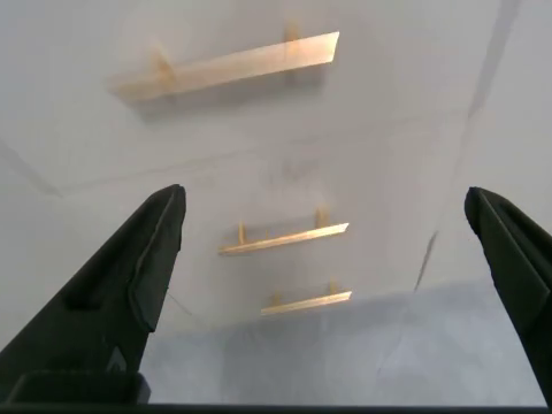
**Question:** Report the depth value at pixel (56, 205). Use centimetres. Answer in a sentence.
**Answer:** The depth is 37.0 centimetres.

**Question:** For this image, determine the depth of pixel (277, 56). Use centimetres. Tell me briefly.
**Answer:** Approximately 27.8 centimetres.

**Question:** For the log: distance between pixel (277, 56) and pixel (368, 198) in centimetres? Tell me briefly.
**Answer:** Estimated: 21.8 centimetres.

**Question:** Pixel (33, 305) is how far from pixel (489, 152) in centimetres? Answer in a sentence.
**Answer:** They're about 62.4 centimetres apart.

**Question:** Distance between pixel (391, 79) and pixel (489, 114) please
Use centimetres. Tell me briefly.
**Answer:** Close to 12.7 centimetres.

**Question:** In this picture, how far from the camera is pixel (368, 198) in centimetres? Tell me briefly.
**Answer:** Approximately 43.8 centimetres.

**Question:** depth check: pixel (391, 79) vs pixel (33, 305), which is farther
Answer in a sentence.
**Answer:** I'd go with pixel (33, 305).

